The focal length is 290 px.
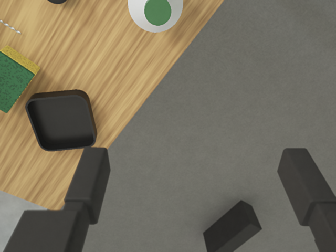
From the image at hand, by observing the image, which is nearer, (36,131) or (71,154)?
(36,131)

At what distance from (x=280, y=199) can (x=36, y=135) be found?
6.007ft

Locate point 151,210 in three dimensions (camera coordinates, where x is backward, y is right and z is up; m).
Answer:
(-1.930, -0.114, -0.568)

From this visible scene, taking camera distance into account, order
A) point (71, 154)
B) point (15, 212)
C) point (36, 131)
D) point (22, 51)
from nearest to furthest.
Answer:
point (22, 51), point (36, 131), point (71, 154), point (15, 212)

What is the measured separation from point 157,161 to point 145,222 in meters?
0.537

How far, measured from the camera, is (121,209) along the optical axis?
1898 mm

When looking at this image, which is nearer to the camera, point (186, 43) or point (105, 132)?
point (186, 43)

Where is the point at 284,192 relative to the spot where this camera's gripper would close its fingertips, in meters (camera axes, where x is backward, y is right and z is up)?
(-1.823, 0.778, -0.431)

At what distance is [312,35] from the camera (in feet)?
4.549

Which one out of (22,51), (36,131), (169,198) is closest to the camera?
(22,51)

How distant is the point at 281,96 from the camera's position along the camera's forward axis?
5.096ft

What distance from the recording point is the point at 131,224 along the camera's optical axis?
198.5 cm

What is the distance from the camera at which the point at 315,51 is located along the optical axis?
1432mm

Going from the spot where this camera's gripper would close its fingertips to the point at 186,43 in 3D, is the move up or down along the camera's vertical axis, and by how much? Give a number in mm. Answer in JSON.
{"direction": "up", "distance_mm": 156}

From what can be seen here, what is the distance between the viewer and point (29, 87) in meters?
0.513

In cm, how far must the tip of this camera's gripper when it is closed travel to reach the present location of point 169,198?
181.8

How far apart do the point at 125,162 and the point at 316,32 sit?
121.3 cm

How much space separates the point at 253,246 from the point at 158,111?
1431mm

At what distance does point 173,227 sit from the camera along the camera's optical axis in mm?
2040

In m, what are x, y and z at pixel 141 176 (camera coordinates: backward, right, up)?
(-1.762, -0.162, -0.307)

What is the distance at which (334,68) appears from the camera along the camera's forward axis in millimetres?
1493

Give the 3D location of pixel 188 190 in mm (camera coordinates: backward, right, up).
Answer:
(-1860, 130, -415)

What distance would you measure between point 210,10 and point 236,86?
106.5 cm

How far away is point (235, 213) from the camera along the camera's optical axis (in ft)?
6.318

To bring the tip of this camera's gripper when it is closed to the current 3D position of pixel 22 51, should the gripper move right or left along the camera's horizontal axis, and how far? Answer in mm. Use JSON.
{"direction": "left", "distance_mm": 253}

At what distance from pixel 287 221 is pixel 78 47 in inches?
82.64

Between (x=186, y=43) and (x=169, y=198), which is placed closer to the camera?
(x=186, y=43)
